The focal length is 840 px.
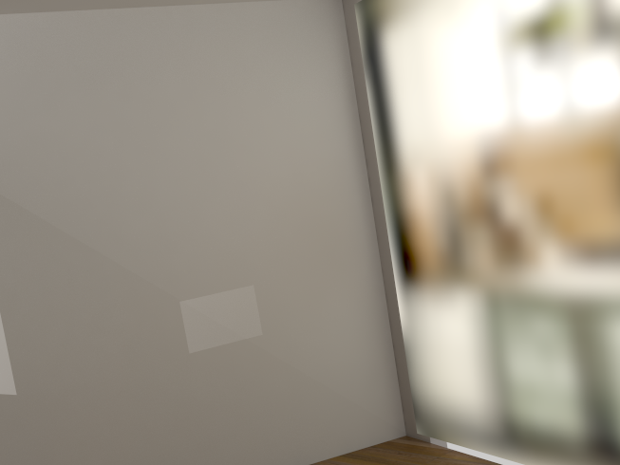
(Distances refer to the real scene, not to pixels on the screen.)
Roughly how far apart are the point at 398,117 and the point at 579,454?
205 cm

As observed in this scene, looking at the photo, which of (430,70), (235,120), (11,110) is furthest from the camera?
(235,120)

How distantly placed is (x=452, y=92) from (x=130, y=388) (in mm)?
2316

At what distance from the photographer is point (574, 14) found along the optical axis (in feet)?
12.1

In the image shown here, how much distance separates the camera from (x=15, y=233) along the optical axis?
4.25 m

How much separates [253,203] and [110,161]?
877mm

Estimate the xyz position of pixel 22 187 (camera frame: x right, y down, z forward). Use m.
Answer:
(-1.49, -0.24, 4.28)

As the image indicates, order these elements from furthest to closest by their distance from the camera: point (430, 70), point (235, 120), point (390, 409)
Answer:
point (390, 409) → point (235, 120) → point (430, 70)

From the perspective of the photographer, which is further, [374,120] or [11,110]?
[374,120]

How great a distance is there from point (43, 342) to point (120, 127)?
123cm

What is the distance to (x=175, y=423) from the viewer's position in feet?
15.1

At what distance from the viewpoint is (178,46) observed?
4728mm

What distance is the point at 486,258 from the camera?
440 cm

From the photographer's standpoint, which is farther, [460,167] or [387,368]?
[387,368]

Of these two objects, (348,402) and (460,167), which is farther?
(348,402)

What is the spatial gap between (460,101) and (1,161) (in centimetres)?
237

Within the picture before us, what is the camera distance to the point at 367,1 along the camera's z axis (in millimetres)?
4980

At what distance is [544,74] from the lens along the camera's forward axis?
389cm

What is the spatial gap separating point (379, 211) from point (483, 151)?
1.06 metres

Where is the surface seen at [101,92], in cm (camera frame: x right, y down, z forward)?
(-112, -75, 450)

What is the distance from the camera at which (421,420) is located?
202 inches

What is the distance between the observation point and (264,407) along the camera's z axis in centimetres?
488

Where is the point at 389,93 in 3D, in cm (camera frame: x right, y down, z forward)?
(45, -79, 492)
